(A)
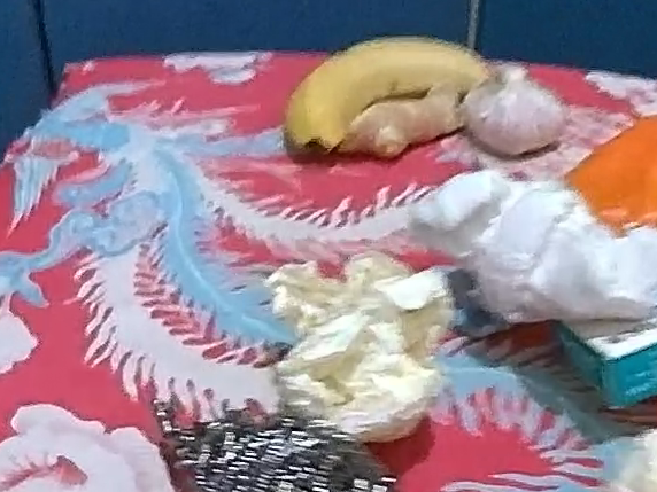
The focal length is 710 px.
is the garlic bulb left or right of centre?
Right
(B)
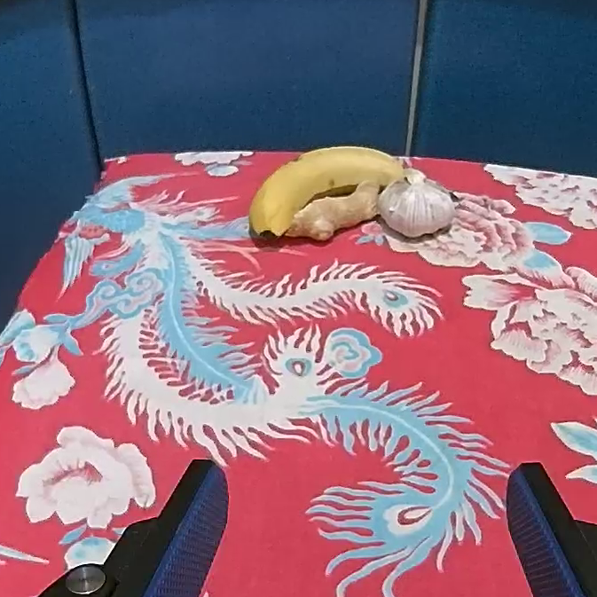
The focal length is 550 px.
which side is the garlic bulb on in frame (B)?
Right
